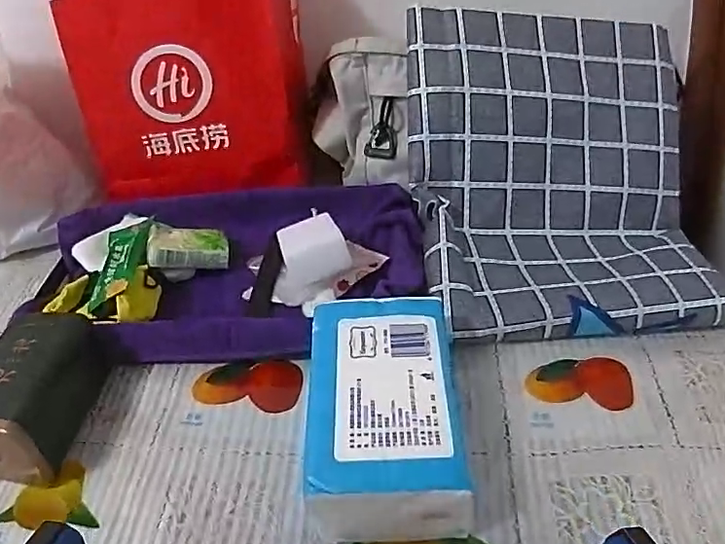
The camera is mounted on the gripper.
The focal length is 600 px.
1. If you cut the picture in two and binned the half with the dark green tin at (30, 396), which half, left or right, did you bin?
left
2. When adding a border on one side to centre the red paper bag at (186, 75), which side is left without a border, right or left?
right
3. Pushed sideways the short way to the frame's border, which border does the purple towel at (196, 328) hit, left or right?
left
